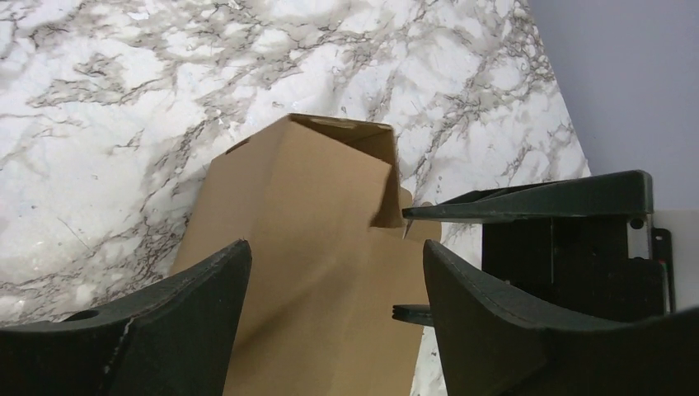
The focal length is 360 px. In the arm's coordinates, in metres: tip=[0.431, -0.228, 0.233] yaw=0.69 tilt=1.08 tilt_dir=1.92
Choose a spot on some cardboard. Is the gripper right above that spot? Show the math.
Cardboard: at (299, 194)
Spot straight below the gripper: (305, 246)
Error right in the image ≈ -0.004 m
Error up in the image ≈ 0.025 m
Image right, in the arm's axes = (cos(yaw), sin(yaw)) = (cos(0.69), sin(0.69)) = (0.771, 0.637)
Image up, in the arm's axes = (-sin(yaw), cos(yaw)) = (-0.637, 0.771)
Move = error right × image right + error up × image up = -0.004 × (0.771, 0.637) + 0.025 × (-0.637, 0.771) = (-0.019, 0.017) m
New position = tip + move = (0.431, -0.228) + (-0.019, 0.017) = (0.412, -0.211) m
Length of the move = √((-0.019)² + 0.017²) = 0.025 m
Lined up (within 0.02 m)? 0.025 ≥ 0.02, so no
